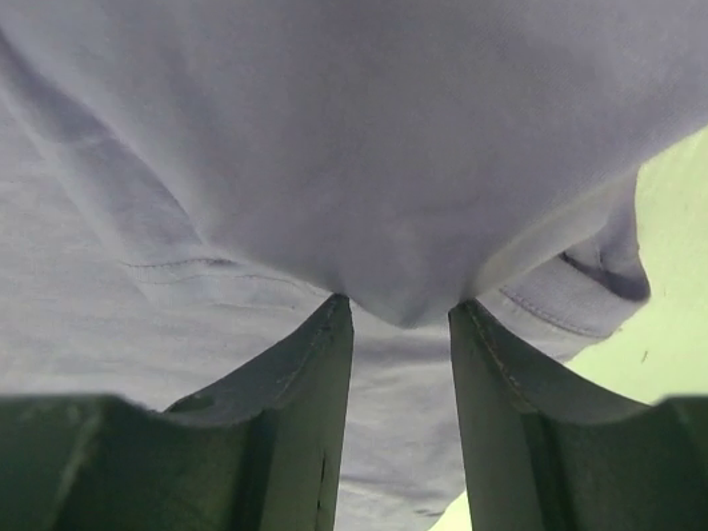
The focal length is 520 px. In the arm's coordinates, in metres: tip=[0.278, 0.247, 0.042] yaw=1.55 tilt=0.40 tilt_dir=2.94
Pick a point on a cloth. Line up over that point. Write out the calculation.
Cloth: pixel (404, 114)
Spot straight below the gripper: (396, 275)
Offset right in the image ≈ 0.004 m
Offset up in the image ≈ 0.049 m
Image right, in the arm's axes = (cos(yaw), sin(yaw)) = (cos(1.55), sin(1.55)) = (0.021, 1.000)
Image up, in the arm's axes = (-sin(yaw), cos(yaw)) = (-1.000, 0.021)
Move = offset right × image right + offset up × image up = 0.004 × (0.021, 1.000) + 0.049 × (-1.000, 0.021) = (-0.049, 0.005) m
Goal = tip + move = (0.278, 0.247) + (-0.049, 0.005) = (0.229, 0.252) m
Distance to move = √((-0.049)² + 0.005²) = 0.049 m
Lined up to begin with (within 0.02 m)? 0.049 ≥ 0.02, so no
